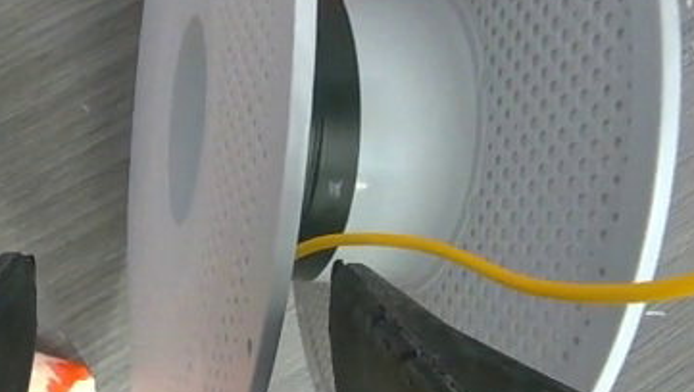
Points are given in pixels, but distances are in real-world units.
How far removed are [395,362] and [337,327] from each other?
4.0 cm

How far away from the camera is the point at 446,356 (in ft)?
0.33

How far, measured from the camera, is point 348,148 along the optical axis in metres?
0.19

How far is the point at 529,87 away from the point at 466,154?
2.3 centimetres

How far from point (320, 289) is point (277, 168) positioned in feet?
0.42

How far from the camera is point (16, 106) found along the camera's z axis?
290mm

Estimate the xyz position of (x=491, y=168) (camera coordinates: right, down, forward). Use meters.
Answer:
(0.030, -0.006, 0.186)

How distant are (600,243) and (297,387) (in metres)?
0.20

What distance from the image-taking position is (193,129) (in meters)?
0.19

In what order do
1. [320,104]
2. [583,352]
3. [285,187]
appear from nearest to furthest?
1. [285,187]
2. [583,352]
3. [320,104]

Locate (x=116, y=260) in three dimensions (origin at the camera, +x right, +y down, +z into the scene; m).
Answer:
(-0.087, 0.024, 0.305)

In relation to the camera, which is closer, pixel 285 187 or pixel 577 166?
pixel 285 187

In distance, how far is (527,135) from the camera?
17.7cm

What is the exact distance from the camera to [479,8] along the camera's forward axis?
0.20 metres

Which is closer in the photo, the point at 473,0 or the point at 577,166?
the point at 577,166

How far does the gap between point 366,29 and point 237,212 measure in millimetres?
67

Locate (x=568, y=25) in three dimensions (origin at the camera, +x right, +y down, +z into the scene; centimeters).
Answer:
(4.1, -3.2, 16.7)

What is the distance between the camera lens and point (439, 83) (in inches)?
7.60

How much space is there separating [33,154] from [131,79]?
1.83 inches

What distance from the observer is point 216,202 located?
0.16 metres

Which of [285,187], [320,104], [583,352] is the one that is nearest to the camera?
[285,187]

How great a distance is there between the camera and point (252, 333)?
0.447 ft

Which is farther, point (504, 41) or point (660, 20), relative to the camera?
point (504, 41)
